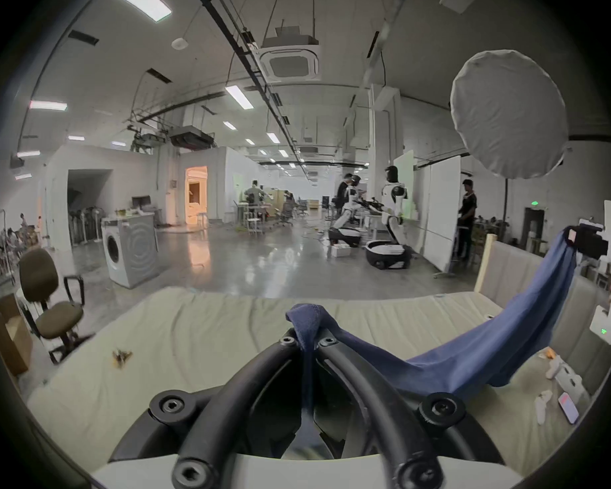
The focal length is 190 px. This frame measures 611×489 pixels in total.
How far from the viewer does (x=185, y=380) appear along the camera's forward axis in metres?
0.38

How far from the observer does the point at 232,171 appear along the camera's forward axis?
21.498ft

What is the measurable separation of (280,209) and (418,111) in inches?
259.03

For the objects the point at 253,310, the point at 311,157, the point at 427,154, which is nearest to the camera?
the point at 253,310

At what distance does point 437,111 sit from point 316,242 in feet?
23.58

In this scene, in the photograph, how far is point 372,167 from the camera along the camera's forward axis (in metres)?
5.56

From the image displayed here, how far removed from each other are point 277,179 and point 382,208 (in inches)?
224.03

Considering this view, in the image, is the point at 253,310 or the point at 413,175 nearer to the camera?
the point at 253,310

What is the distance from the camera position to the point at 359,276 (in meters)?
2.51

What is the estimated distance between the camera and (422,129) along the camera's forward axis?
5514 millimetres

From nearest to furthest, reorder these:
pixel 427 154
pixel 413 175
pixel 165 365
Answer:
pixel 165 365 → pixel 413 175 → pixel 427 154

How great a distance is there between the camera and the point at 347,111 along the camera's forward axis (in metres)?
6.34

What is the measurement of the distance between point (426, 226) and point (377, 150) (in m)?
3.50

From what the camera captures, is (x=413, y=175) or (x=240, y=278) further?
(x=413, y=175)

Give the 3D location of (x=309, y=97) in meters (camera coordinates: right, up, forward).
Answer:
(0.149, 5.558, 5.787)

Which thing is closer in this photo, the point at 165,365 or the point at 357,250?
the point at 165,365

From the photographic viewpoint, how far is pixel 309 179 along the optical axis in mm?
7192

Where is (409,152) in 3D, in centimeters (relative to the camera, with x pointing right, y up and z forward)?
(215.3, 191.3, 325.0)

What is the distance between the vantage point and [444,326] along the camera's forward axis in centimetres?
64.4

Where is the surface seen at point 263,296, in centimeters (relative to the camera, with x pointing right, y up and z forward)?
(-44.3, -55.0, 193.1)

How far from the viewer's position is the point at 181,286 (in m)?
1.92

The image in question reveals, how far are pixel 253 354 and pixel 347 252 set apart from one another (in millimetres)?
2996

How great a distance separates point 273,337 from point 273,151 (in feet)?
26.28
